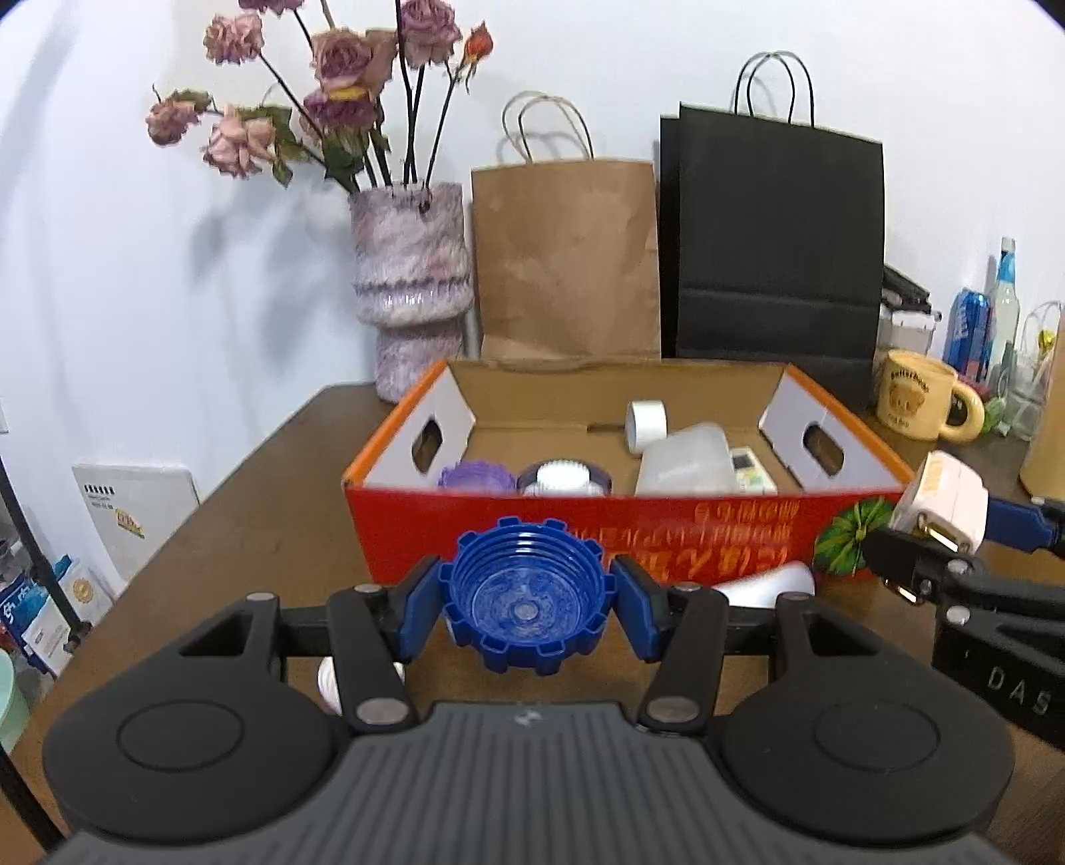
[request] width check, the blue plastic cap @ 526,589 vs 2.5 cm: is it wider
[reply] yes
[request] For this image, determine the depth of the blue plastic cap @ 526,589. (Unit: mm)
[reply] 146 mm
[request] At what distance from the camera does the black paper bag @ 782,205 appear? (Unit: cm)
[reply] 43.1 cm
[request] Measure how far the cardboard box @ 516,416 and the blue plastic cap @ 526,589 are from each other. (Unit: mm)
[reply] 334 mm
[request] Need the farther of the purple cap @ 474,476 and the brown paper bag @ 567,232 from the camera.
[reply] the brown paper bag
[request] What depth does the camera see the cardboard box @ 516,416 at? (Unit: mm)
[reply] 472 mm
